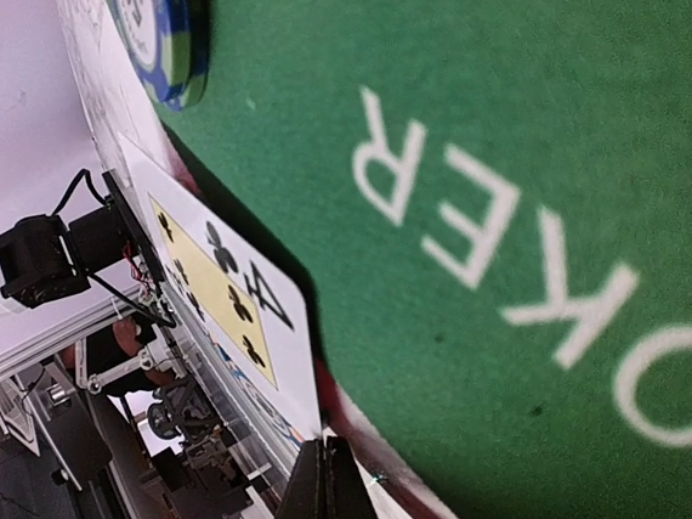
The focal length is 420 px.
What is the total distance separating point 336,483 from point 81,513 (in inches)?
204.77

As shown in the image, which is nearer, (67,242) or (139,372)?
(67,242)

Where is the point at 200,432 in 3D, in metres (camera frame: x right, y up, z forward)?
(-0.985, -1.200, 2.608)

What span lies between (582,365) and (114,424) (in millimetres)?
4176

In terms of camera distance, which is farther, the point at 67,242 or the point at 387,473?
the point at 67,242

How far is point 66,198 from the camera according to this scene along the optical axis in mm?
379

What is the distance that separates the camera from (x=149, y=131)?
0.122 metres

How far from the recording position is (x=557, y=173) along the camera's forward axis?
23 mm

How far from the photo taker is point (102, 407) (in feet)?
10.586

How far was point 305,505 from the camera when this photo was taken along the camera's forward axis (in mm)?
67

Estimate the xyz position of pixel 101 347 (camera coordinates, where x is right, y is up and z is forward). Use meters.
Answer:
(-0.769, -0.284, 1.149)

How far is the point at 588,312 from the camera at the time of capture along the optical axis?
0.025m

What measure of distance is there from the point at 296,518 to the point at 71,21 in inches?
14.44

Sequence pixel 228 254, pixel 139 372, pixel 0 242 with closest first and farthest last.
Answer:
pixel 228 254 < pixel 0 242 < pixel 139 372

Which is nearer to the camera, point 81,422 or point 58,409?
point 58,409

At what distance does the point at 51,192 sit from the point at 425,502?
0.662 meters

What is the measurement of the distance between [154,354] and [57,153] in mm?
863

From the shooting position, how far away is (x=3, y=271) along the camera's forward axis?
1.024ft

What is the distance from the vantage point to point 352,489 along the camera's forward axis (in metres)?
0.072

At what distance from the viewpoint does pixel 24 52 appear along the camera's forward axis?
392mm

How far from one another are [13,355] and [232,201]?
2.527 feet

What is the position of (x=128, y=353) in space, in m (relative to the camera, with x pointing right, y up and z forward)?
(-0.699, -0.308, 1.205)

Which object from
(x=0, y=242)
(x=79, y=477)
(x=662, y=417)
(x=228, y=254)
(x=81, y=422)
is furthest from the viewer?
(x=81, y=422)
